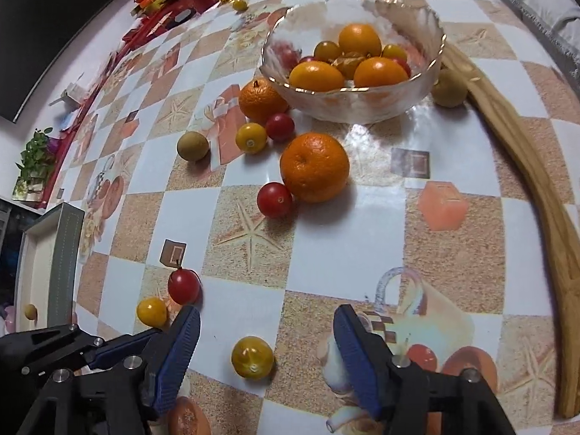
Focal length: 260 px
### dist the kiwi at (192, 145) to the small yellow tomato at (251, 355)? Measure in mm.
Approximately 155 millimetres.

